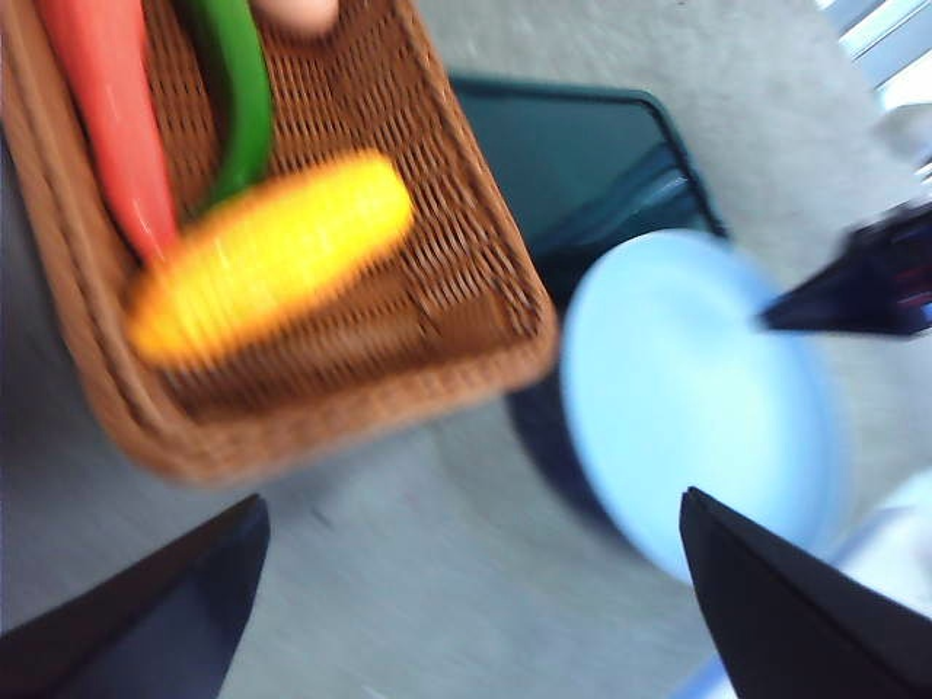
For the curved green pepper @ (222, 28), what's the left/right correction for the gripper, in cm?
About 12.0cm to the left, I think.
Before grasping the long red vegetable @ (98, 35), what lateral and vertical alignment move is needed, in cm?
15.3cm to the left and 9.6cm up.
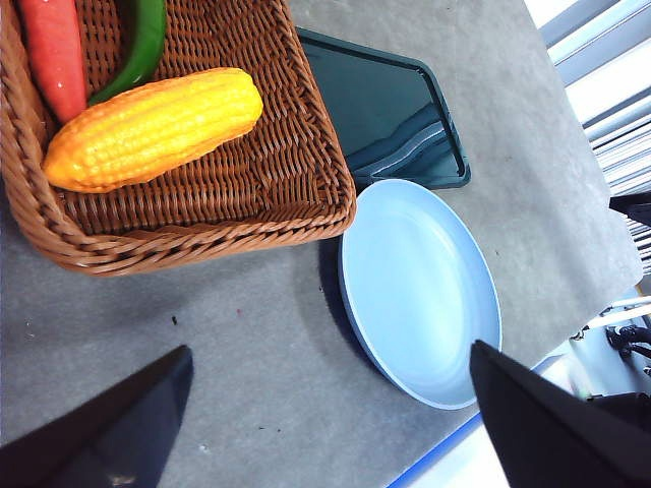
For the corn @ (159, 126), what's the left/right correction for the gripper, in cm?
About 9.4cm to the left, I think.
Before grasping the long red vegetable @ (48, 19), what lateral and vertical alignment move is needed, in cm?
15.3cm to the left and 9.7cm up.
